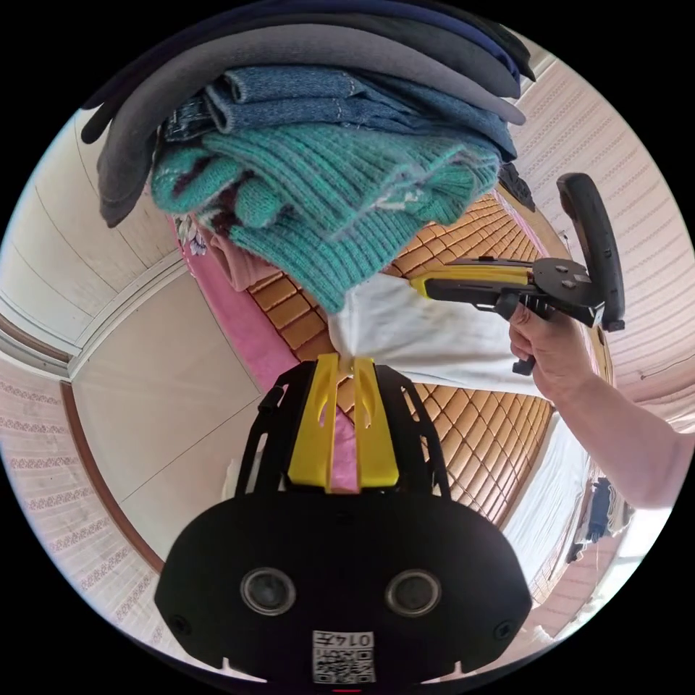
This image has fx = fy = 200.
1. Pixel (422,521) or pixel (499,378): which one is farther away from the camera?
Pixel (499,378).
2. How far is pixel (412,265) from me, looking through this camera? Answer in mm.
249 millimetres.
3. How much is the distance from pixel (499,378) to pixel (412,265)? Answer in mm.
209 millimetres.
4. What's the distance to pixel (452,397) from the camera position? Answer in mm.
236 millimetres.
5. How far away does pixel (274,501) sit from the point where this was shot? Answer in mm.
48 millimetres.
